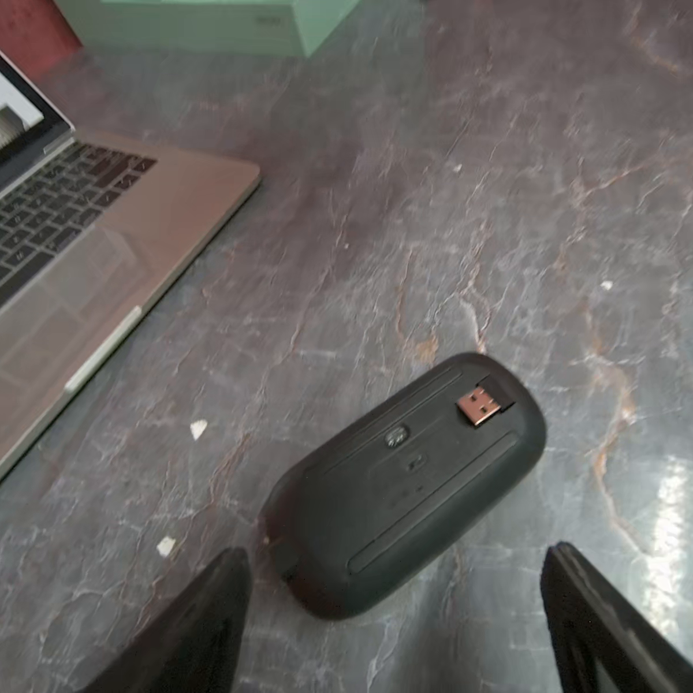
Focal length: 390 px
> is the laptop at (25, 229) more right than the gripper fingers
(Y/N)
N
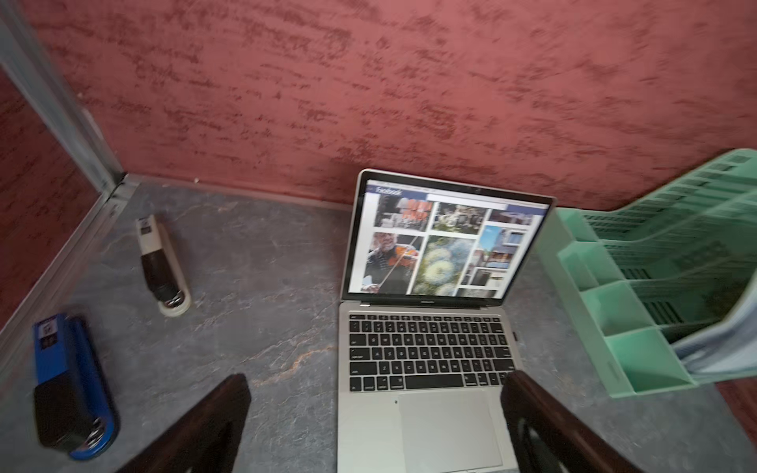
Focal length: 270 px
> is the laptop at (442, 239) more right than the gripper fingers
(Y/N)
Y
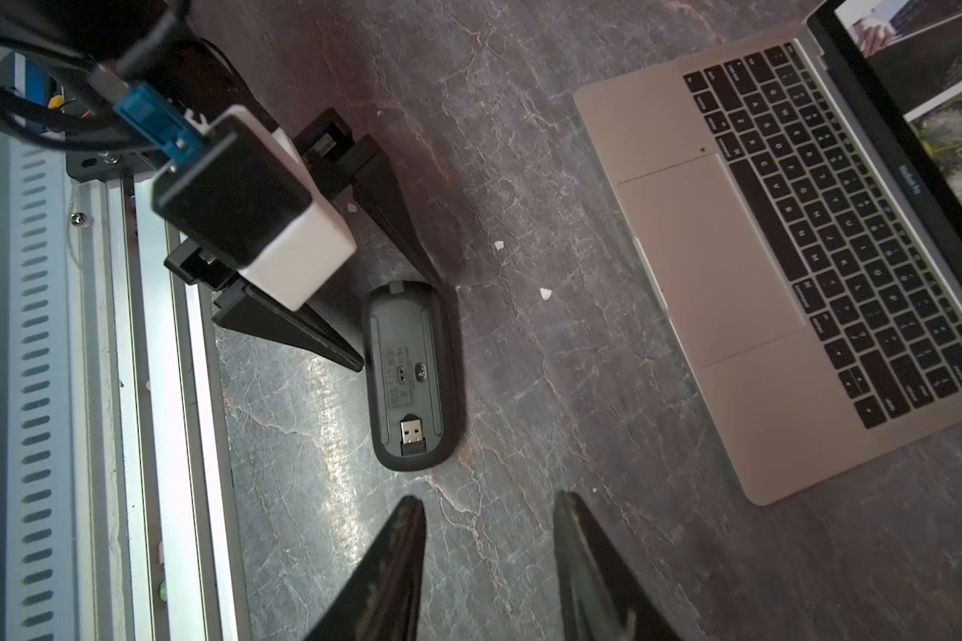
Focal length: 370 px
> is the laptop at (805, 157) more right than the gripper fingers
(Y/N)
Y
